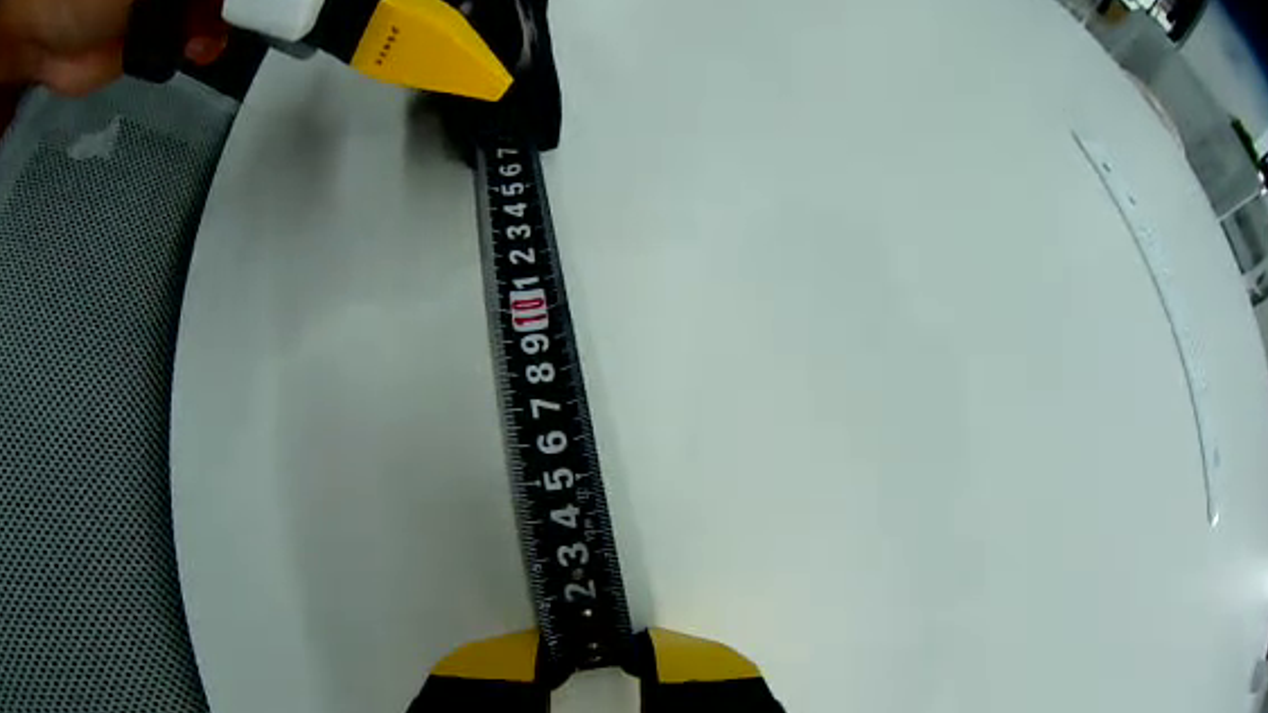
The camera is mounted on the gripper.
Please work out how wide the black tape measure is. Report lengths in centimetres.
2.3 centimeters.
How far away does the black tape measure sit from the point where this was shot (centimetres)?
11.9 centimeters.
